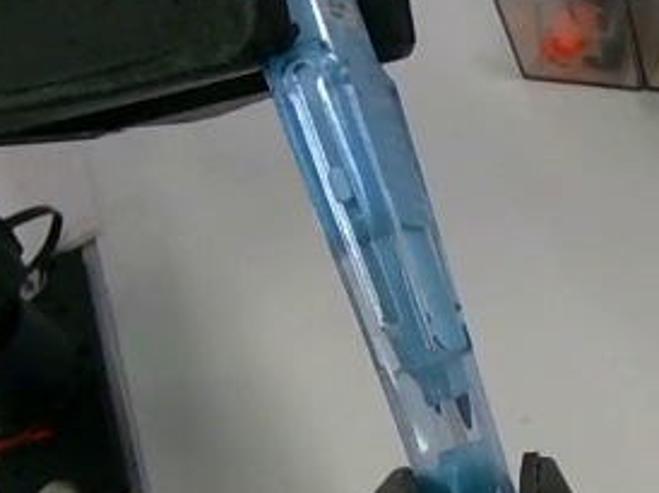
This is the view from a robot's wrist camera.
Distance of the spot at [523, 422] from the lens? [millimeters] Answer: 435 millimeters
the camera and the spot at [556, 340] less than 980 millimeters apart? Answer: Yes
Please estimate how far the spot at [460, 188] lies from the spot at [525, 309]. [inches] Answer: 3.8 inches
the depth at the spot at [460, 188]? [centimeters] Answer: 54.2 centimeters
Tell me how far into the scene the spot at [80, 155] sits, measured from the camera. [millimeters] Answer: 705 millimeters
